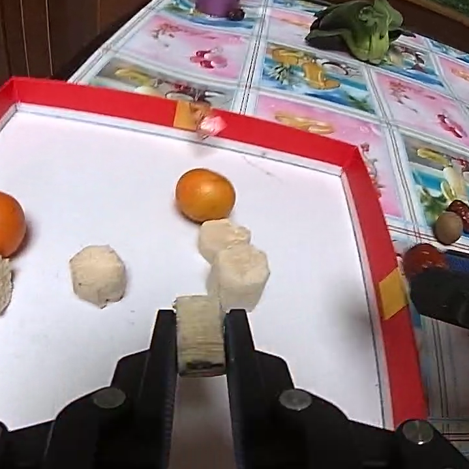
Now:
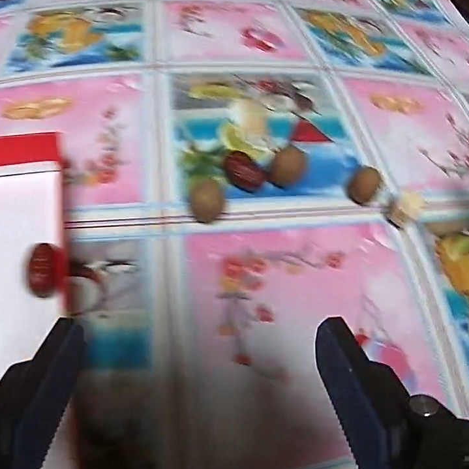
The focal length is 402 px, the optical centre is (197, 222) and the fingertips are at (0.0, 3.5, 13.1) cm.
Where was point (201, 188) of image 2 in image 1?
[450, 219]
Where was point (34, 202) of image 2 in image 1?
[329, 193]
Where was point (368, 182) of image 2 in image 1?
out of view
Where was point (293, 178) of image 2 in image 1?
out of view
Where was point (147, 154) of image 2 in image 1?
[398, 186]
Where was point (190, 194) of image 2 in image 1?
[433, 222]
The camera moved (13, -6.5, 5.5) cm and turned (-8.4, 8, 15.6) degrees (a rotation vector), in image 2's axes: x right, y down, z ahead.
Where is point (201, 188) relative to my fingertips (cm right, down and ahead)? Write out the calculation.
Same point in image 1: (450, 219)
Lens distortion: too large to triangulate
Depth by eye ~ 20.4 cm
Right of the camera = (x - centre x) * depth / focal length = (201 - 197) * 20.4 / 402 = 0.2 cm
Down from the camera = (y - centre y) * depth / focal length = (188 - 222) * 20.4 / 402 = -1.7 cm
From the fingertips = (right, down, depth) - fingertips = (0.2, -1.7, 20.4) - (0.0, 3.5, 13.1) = (0.2, -5.2, 7.3) cm
Between the fingers? no
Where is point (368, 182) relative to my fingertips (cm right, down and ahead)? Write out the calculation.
Same point in image 1: out of view, so can't triangulate
Depth by eye ~ 21.7 cm
Right of the camera ~ 9.9 cm
Down from the camera ~ -2.3 cm
From the fingertips = (right, down, depth) - fingertips = (9.9, -2.3, 21.7) - (0.0, 3.5, 13.1) = (9.9, -5.8, 8.6) cm
Between the fingers? no
